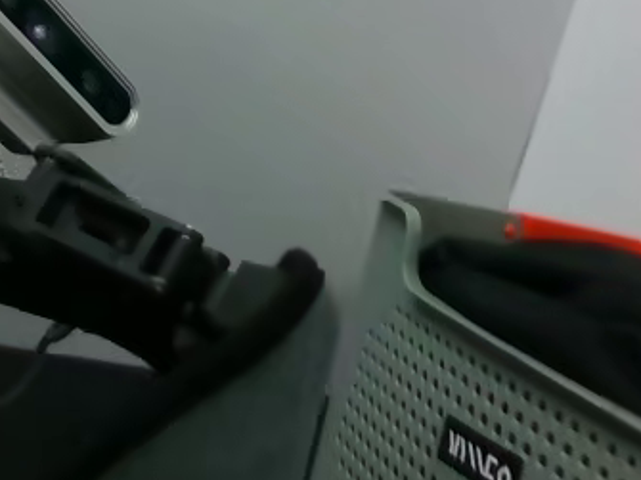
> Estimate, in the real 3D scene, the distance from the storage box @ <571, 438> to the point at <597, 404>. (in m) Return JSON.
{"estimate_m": 0.026}
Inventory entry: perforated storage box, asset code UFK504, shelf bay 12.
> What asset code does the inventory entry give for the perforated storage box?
UFK504
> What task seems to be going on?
The gripper seems to be working near a storage box with dark material in it, perhaps to put something in or take something out.
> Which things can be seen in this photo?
A black gripper, a grey-green perforated box with a black label, dark material inside the box, an orange-red strip and pale grey and white surfaces are in view.
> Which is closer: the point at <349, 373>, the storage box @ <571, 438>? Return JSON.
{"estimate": "storage box @ <571, 438>"}
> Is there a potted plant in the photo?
No, there is no potted plant in view.
